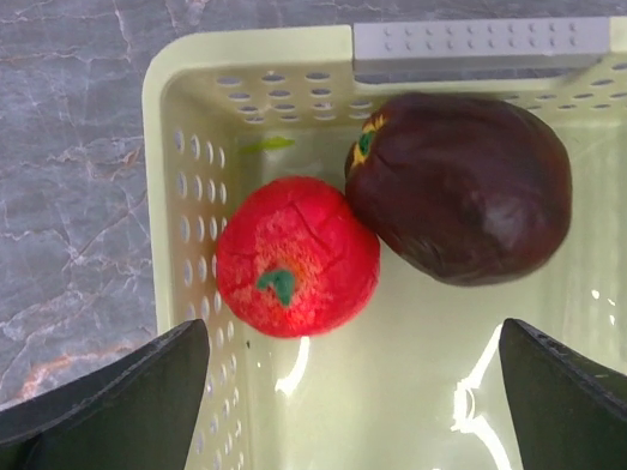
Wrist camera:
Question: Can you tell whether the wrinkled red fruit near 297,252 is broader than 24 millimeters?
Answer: yes

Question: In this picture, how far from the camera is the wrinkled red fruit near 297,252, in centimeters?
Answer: 17.9 centimeters

